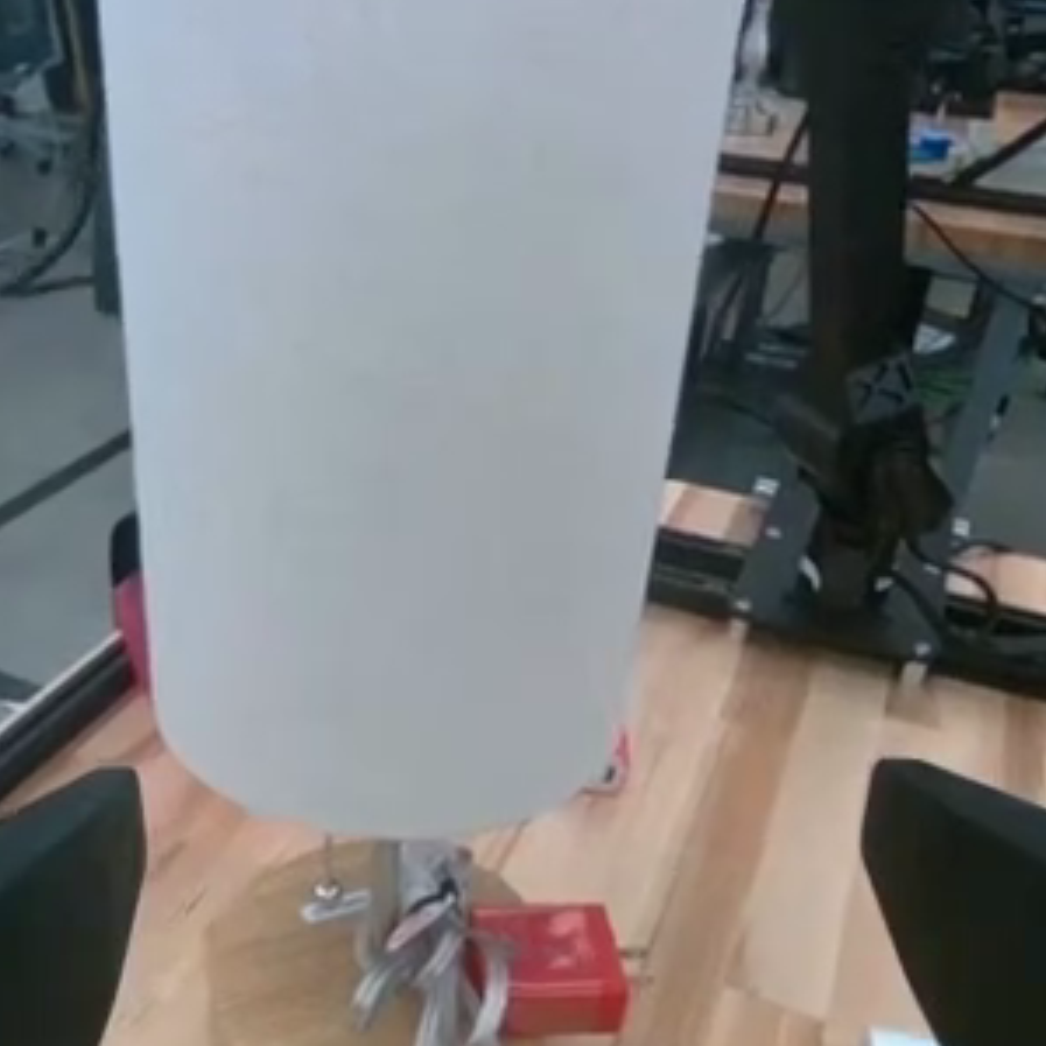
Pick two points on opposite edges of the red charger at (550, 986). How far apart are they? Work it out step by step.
Actual span ~ 4.8 cm
Opposite edges: (547, 908), (552, 1034)
Apparent span = sqrt((552 - 547)**2 + (1034 - 908)**2) = 126 px
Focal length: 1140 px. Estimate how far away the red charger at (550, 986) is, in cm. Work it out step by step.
Depth = focal length * actual span / apparent span = 1140 * 4.8 / 126 = 43.4 cm
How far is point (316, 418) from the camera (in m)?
0.272
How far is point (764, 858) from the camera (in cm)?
57.0
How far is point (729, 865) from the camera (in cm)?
56.6
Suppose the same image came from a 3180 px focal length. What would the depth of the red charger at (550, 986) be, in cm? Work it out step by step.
Depth = focal length * actual span / apparent span = 3180 * 4.8 / 126 = 121.1 cm
